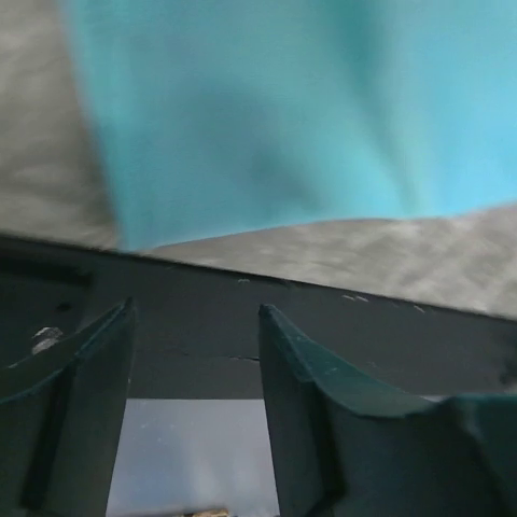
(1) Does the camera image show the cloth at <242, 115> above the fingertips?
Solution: Yes.
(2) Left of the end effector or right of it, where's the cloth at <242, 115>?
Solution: Pretty sure it's right.
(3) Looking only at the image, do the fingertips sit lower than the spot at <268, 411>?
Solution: No.
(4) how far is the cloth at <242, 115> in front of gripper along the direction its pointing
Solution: Approx. 0.055 meters.
